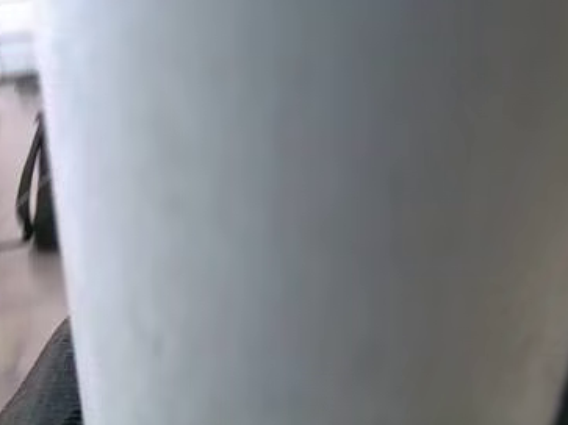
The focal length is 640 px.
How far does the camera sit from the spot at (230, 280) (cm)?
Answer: About 5.5 cm from the camera.
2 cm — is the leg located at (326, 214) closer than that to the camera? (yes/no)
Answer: No.
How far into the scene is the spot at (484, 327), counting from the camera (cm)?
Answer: That's 5.9 cm.
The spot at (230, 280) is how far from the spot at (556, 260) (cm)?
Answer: Looks like 3.0 cm.
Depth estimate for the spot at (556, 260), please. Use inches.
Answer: Depth: 2.4 in.
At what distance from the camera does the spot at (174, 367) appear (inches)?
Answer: Around 2.3 in.
